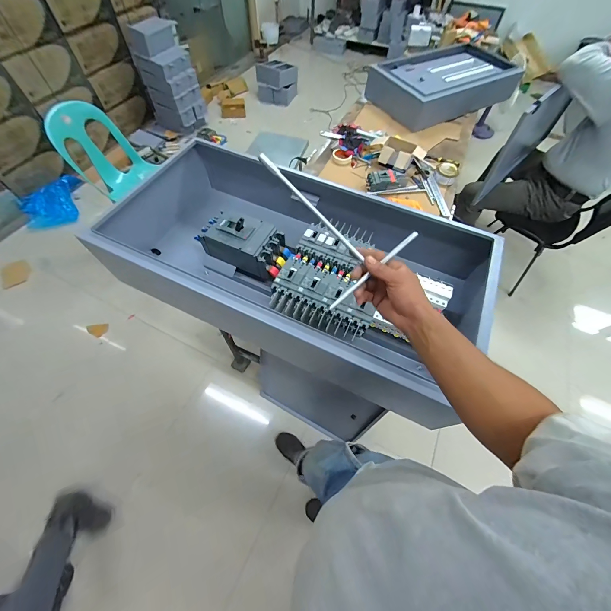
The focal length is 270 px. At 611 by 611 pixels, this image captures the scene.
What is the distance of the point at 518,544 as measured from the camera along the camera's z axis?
17.9cm

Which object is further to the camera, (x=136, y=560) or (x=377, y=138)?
(x=136, y=560)

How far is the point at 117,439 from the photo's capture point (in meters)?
1.897

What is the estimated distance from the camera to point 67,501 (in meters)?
0.974

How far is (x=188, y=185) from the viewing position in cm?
112.5

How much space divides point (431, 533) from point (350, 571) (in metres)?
0.108

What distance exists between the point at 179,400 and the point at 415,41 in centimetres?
321.6

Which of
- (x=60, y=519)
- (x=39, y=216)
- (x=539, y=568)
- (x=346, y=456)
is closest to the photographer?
(x=539, y=568)

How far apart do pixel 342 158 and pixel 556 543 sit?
4.805ft

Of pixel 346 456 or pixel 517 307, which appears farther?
pixel 517 307

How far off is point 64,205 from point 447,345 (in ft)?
8.866

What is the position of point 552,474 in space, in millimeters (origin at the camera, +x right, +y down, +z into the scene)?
(194, 133, 215)

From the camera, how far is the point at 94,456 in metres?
1.771

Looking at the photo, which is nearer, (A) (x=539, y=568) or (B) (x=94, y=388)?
(A) (x=539, y=568)

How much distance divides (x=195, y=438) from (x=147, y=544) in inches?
25.48

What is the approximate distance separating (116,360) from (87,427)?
1.463 ft

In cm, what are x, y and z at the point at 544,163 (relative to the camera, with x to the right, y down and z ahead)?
(125.3, -74.8, 143.4)

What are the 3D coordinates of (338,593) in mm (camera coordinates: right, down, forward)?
(33, 282, 267)

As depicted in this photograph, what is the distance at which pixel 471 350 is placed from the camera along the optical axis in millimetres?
386

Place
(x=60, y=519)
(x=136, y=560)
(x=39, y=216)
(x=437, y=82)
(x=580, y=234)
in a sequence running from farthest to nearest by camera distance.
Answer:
(x=39, y=216), (x=136, y=560), (x=437, y=82), (x=580, y=234), (x=60, y=519)

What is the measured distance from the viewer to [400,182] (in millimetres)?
1249

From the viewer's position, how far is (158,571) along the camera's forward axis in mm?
1752

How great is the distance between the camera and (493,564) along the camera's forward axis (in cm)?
17.7
